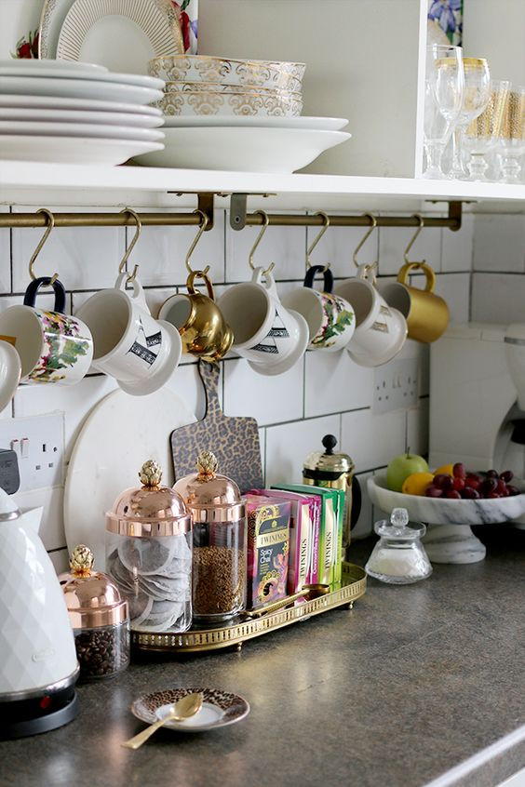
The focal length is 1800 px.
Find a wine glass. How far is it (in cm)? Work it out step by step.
Pixel: (441, 102)
Opposite edges: (433, 177), (447, 46)
Apparent span = sqrt((447 - 433)^2 + (177 - 46)^2) = 132 px
True span: about 15.7 cm
Depth = focal length * true span / apparent span = 1800 * 15.7 / 132 = 214.1 cm
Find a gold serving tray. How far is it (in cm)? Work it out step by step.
Pixel: (256, 624)
Opposite edges: (137, 648), (366, 587)
Apparent span = sqrt((366 - 137)^2 + (648 - 587)^2) = 237 px
True span: about 27.2 cm
Depth = focal length * true span / apparent span = 1800 * 27.2 / 237 = 206.6 cm
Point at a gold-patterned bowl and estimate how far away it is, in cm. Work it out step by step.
Pixel: (228, 72)
Opposite edges: (148, 66), (302, 75)
Apparent span = sqrt((302 - 148)^2 + (75 - 66)^2) = 154 px
True span: about 16.3 cm
Depth = focal length * true span / apparent span = 1800 * 16.3 / 154 = 190.5 cm
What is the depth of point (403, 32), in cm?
203.2
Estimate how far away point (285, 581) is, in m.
2.18
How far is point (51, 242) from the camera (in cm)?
206.7
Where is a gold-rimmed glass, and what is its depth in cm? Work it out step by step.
Pixel: (469, 109)
Opposite edges: (454, 178), (480, 58)
Apparent span = sqrt((480 - 454)^2 + (178 - 58)^2) = 123 px
True span: about 14.9 cm
Depth = focal length * true span / apparent span = 1800 * 14.9 / 123 = 218.0 cm
